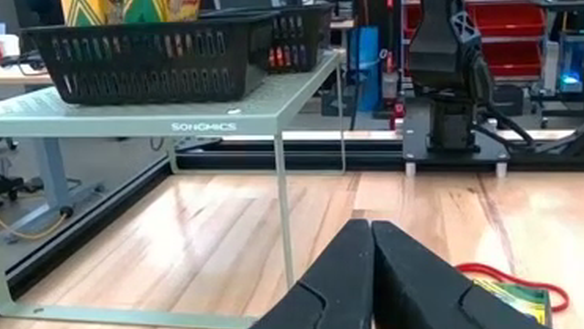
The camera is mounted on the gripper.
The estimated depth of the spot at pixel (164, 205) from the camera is 58.2 cm.
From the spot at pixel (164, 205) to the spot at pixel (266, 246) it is 16.5 cm.
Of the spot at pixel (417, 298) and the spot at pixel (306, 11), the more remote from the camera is the spot at pixel (306, 11).
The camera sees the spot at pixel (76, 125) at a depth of 33.0 cm.
